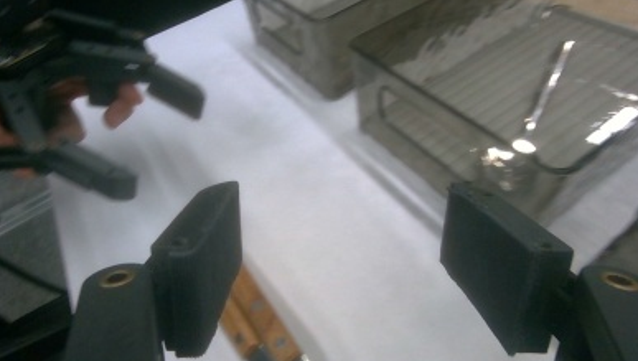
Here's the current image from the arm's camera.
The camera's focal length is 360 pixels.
Question: What's the camera depth reading for the wooden handles at <254, 322>? Answer in a sentence.
Answer: The distance between the lens and the wooden handles at <254, 322> is 19.3 centimetres.

